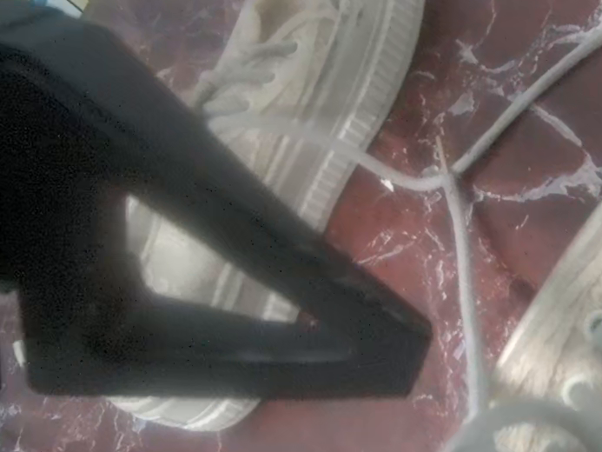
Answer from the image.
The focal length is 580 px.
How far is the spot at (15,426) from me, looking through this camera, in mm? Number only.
464
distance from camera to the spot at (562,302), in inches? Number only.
5.7
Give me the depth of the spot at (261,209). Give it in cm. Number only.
10.2
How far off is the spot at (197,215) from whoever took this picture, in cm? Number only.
10.4
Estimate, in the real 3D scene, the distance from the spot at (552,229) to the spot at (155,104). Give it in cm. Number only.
15.0
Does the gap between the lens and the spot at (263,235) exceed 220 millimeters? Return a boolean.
false
